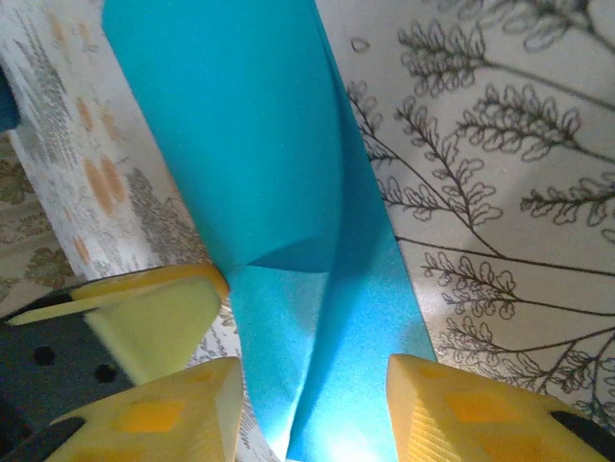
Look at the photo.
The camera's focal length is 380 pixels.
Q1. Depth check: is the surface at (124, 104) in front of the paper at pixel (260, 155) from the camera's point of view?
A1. No.

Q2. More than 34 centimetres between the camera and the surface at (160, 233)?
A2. No.

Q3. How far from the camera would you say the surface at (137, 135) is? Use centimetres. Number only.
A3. 16.8

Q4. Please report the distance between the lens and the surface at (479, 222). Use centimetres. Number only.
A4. 6.7

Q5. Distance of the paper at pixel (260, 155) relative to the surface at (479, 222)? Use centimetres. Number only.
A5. 6.3

